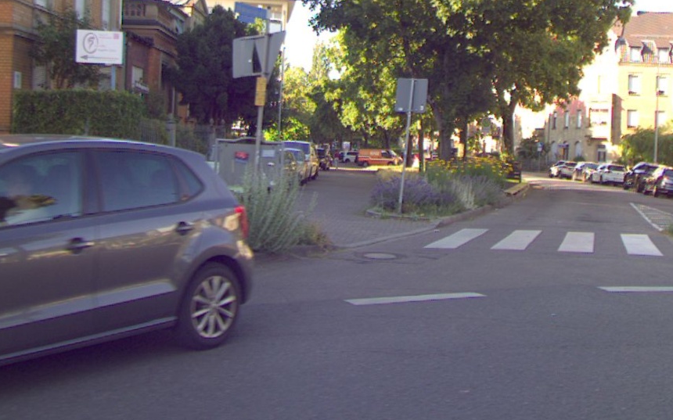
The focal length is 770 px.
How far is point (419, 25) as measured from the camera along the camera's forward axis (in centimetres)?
2495

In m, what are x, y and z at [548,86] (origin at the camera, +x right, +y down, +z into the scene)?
(9.43, -5.31, 34.34)

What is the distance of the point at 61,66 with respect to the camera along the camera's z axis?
19597mm

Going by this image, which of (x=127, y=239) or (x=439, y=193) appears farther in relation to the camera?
(x=439, y=193)

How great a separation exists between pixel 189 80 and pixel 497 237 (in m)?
20.2

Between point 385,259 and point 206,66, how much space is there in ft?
70.4

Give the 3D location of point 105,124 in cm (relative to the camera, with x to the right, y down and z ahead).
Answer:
(-545, -193, 1780)

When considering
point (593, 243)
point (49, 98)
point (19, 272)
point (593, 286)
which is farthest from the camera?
point (49, 98)

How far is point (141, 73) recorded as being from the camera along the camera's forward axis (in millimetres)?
30376

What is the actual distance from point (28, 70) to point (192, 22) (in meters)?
20.6

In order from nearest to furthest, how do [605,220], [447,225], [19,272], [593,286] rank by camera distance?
[19,272] → [593,286] → [447,225] → [605,220]

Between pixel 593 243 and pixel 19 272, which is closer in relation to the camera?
pixel 19 272

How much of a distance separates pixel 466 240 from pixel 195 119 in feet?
78.5

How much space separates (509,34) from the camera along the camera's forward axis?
1191 inches

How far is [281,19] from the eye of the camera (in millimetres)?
77841

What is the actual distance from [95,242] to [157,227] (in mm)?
525

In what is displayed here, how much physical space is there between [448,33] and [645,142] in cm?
3866

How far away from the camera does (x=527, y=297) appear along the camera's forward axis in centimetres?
813

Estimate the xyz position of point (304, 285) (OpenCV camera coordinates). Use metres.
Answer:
(-0.37, 0.80, 8.72)

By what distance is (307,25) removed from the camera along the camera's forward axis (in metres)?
26.5

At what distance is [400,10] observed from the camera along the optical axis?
2541 cm

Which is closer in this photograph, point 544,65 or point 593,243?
point 593,243

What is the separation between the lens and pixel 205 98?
3210 centimetres
